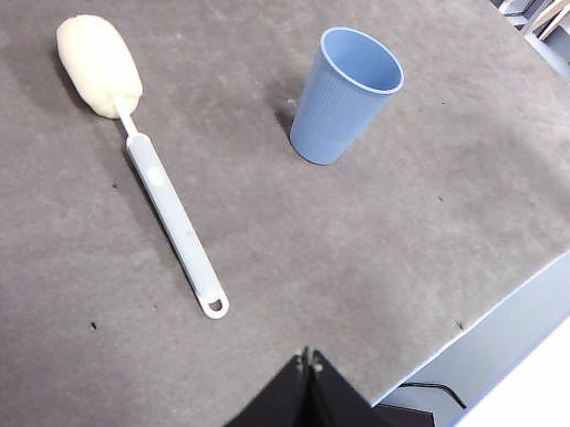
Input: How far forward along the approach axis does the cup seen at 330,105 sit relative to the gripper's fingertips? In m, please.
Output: 0.338
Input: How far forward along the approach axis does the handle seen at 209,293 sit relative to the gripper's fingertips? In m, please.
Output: 0.228
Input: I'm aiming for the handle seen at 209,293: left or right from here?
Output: left
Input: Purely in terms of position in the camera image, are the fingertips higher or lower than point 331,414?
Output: higher
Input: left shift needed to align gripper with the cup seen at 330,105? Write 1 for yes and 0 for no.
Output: 0
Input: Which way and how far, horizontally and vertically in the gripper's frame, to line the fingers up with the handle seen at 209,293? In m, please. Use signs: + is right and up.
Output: [-0.073, -0.078]
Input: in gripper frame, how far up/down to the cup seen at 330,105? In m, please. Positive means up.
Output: 0.050
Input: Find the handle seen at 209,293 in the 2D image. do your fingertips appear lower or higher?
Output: lower
